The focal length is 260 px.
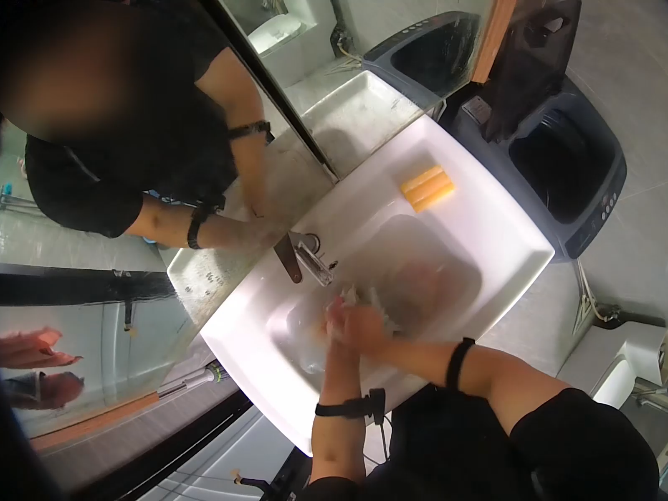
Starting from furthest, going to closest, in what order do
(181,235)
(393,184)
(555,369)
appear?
(555,369)
(393,184)
(181,235)

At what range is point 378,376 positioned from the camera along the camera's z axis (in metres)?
0.568

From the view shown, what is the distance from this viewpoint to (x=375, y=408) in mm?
394

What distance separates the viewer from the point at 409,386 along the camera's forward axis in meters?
0.474

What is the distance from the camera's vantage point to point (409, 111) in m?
0.525

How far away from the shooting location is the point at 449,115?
0.489 metres

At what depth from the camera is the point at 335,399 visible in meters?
0.398

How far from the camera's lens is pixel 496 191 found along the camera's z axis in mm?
470

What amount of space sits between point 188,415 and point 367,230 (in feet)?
4.038

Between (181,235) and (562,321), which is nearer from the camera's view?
(181,235)

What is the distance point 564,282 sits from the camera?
1.039 metres

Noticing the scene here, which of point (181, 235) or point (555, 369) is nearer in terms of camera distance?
point (181, 235)

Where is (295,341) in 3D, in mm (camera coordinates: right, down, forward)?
(-103, 232, 628)

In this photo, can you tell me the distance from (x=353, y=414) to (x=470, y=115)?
65.8 centimetres

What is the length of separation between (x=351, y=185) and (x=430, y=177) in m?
0.178

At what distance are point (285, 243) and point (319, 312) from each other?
27.7 cm

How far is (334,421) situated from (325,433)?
2.6cm

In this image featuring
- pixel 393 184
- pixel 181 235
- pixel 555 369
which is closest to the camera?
pixel 181 235

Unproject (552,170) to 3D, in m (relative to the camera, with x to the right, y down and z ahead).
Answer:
(0.797, -0.306, 0.658)

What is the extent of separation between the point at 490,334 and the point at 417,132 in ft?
3.808

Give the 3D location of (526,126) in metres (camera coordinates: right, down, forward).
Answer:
(0.447, -0.304, 0.431)

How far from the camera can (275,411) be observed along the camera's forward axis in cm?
57.3
